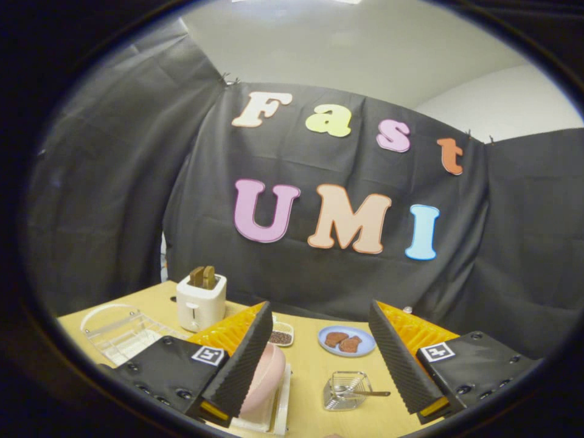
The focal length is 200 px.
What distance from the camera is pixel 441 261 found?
77.8 cm

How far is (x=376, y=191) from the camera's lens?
34.61 inches

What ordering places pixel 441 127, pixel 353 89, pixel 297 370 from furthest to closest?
pixel 353 89
pixel 441 127
pixel 297 370

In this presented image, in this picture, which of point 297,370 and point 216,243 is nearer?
point 297,370

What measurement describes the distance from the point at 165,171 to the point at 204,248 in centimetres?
52.4

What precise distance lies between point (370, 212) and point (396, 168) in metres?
0.315

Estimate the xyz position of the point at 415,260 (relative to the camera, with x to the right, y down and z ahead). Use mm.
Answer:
(594, 229, 818)

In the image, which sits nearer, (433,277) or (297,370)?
(297,370)

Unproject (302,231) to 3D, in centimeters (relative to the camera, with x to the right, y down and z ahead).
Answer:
(4.4, 6.4, 89.1)

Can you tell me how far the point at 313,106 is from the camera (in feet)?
3.181

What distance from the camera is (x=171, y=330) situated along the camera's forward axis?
1.478ft

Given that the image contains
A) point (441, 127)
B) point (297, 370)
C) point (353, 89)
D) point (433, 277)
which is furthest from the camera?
point (353, 89)

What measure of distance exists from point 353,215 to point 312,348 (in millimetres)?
658

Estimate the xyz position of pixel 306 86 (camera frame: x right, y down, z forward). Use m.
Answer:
(0.051, -0.971, 1.001)

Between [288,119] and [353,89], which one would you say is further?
[353,89]

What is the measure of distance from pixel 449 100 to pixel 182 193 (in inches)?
104.83

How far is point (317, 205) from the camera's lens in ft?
2.939

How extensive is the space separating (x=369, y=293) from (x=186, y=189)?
1099mm

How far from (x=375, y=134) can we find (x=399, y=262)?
77.5cm

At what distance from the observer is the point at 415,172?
34.35 inches

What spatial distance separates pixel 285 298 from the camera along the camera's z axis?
34.22 inches

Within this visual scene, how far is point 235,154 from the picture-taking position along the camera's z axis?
0.960 meters

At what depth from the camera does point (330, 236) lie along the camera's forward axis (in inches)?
34.48
